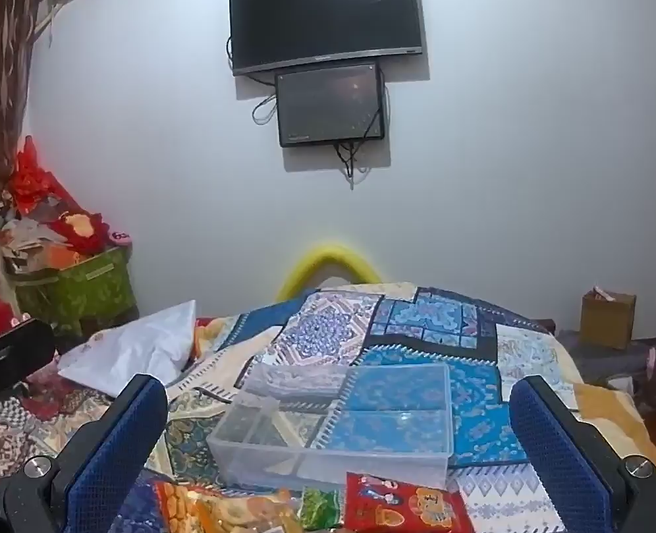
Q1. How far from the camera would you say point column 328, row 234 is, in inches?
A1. approximately 63.9 inches

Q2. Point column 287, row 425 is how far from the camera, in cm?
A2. approximately 52.5 centimetres

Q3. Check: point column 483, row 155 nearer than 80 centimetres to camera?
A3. no

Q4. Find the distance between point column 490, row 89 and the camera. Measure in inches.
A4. approximately 52.7 inches

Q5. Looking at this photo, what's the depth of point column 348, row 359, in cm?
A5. approximately 66.6 centimetres

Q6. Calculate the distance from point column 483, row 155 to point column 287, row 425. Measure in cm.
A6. approximately 126.5 centimetres

